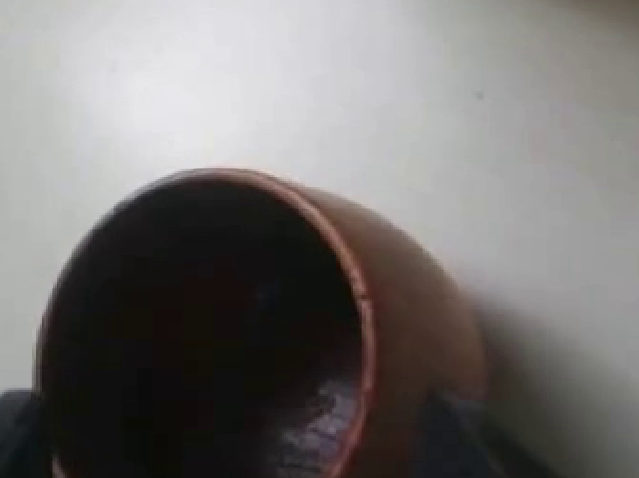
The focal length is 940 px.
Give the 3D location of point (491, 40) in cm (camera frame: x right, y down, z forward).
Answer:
(4.2, -4.8, 23.2)

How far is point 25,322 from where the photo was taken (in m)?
0.269

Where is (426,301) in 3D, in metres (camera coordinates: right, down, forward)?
(0.019, 0.011, 0.167)

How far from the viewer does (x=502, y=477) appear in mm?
97

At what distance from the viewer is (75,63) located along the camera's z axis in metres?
0.285

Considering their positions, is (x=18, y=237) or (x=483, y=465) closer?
(x=483, y=465)

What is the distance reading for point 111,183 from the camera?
268 millimetres

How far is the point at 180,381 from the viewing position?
0.667 ft

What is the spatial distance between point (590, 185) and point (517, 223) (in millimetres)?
18

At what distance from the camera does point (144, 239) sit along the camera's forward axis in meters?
0.179

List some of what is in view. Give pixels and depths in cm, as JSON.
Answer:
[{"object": "wooden cup", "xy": [227, 364], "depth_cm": 21.4}]

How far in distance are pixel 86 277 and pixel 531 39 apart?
0.122m

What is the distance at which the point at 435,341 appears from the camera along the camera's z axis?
0.163 metres

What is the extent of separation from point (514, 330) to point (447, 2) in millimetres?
84

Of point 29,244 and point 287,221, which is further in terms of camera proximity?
point 29,244

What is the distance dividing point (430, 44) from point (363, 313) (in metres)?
0.112

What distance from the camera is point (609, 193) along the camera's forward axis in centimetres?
21.3

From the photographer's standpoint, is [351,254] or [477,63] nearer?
[351,254]
